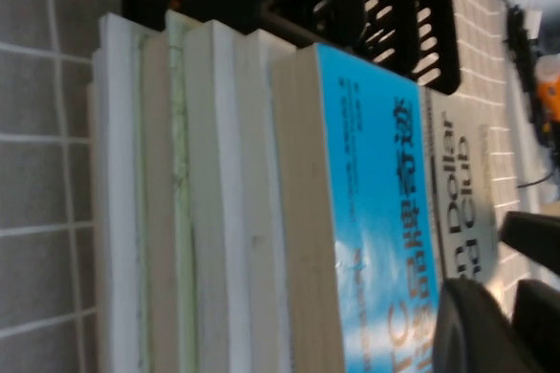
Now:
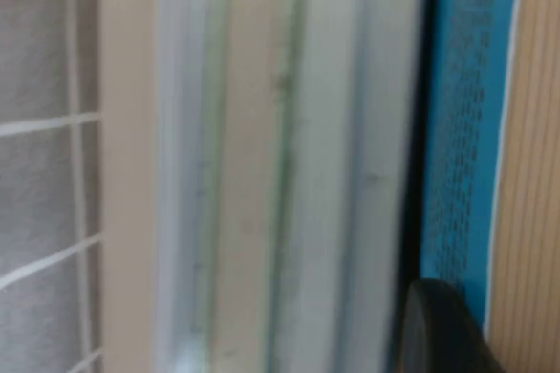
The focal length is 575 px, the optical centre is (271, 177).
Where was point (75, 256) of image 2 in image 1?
[75, 319]
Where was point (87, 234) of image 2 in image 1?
[85, 304]
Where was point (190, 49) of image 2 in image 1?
[122, 165]
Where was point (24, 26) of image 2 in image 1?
[32, 167]
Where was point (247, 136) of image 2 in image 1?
[163, 216]
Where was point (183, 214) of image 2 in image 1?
[124, 274]
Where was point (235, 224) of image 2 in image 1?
[161, 279]
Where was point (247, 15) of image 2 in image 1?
[158, 140]
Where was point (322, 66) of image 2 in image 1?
[204, 164]
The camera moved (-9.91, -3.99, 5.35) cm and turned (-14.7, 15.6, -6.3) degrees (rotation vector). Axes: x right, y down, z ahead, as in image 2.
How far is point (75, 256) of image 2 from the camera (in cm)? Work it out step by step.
In image 1: (75, 319)
Lens distortion: small
With the camera's turn undone = (75, 319) rotated by (14.7, -15.6, 6.3) degrees = (-123, 143)
Parallax in x = -123 - 75 = -198 px
Pixels from centre = -123 - 271 = -394 px
Depth = (focal length * move right - pixels from centre * move ahead) / parallax = (575 * (-9.91) - (-394) * 5.35) / (-198) = (-5698.25 - (-2107.9)) / (-198) = -3590.35 / (-198) = 18.1 cm
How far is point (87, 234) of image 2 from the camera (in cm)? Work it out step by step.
In image 1: (85, 304)
Lens distortion: small
With the camera's turn undone = (85, 304) rotated by (14.7, -15.6, 6.3) degrees = (-111, 128)
Parallax in x = -111 - 87 = -198 px
Pixels from centre = -111 - 271 = -382 px
Depth = (focal length * move right - pixels from centre * move ahead) / parallax = (575 * (-9.91) - (-382) * 5.35) / (-198) = (-5698.25 - (-2043.7)) / (-198) = -3654.55 / (-198) = 18.5 cm
